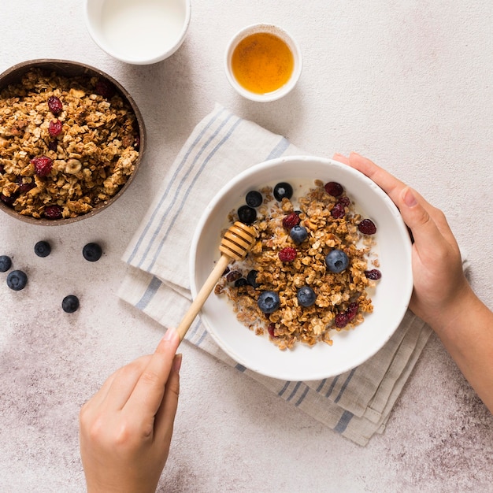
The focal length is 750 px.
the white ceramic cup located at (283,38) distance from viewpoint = 60cm
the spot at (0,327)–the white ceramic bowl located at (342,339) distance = 29cm
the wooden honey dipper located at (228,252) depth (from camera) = 55cm
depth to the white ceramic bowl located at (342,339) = 58cm
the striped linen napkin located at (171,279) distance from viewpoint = 61cm
